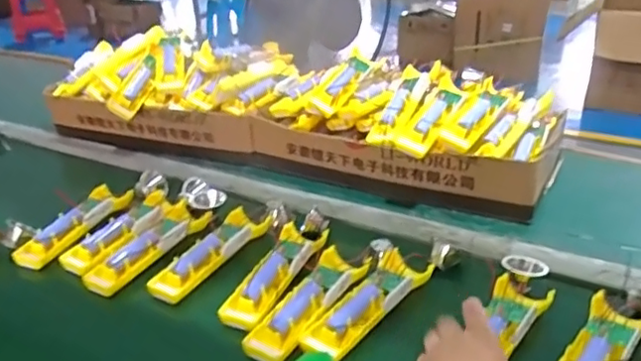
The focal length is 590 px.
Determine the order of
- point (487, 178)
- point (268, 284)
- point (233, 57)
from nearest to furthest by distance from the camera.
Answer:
point (268, 284) → point (487, 178) → point (233, 57)

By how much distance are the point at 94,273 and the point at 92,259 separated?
0.097ft

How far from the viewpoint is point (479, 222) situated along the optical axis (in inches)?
28.87

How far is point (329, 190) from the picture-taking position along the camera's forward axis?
0.833 meters

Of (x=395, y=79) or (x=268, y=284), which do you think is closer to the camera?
(x=268, y=284)

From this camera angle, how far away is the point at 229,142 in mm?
889

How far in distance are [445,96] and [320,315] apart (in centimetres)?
36.2

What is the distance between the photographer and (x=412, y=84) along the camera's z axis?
807 mm

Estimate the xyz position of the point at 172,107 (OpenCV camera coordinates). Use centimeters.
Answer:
(-22.4, -11.0, 89.7)

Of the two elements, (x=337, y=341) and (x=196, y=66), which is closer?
(x=337, y=341)

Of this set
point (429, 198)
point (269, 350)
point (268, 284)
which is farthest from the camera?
point (429, 198)

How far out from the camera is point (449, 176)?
73.3 cm

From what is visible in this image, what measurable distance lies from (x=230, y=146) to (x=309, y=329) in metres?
0.412

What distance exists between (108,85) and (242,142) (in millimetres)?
250

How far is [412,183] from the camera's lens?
76.6 cm

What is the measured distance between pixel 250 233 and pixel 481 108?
1.089 feet

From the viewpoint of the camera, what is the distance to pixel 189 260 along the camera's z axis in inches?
25.23

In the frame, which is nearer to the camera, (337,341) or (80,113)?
(337,341)

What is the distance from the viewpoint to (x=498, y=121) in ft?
2.465

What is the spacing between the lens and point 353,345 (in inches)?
21.25

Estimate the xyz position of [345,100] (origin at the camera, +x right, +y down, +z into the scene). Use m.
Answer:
(0.035, -0.110, 0.814)

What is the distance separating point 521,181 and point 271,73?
40.6 centimetres

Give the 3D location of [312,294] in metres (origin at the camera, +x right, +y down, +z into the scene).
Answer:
(-0.008, 0.110, 0.576)
